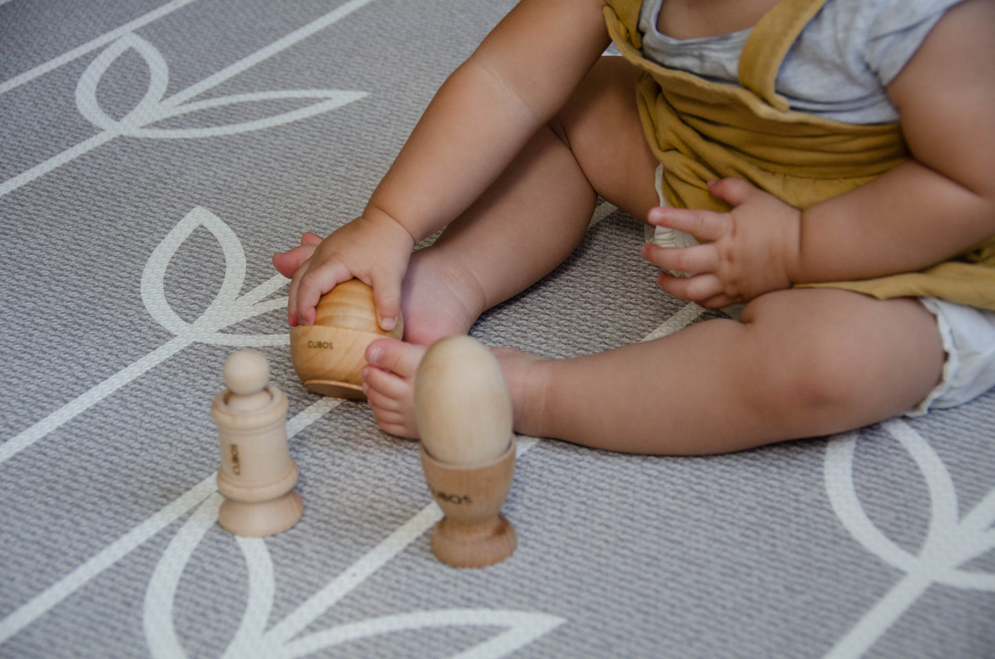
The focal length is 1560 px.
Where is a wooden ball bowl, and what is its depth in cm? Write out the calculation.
Pixel: (339, 341)
Opposite edges: (315, 392), (364, 284)
Span in pixels = √((364 − 315)² + (392 − 284)²) = 119 px
Real span ≈ 6.4 cm
Distance from the camera = focal length × real span ÷ span in pixels = 1560 × 6.4 ÷ 119 = 83.9 cm
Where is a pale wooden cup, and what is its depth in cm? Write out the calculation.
Pixel: (472, 509)
Opposite edges: (469, 467), (476, 567)
Span in pixels = √((476 − 469)² + (567 − 467)²) = 100 px
Real span ≈ 4.7 cm
Distance from the camera = focal length × real span ÷ span in pixels = 1560 × 4.7 ÷ 100 = 73.3 cm
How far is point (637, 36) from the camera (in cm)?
89.6
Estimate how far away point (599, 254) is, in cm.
100.0
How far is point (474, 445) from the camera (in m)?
0.708
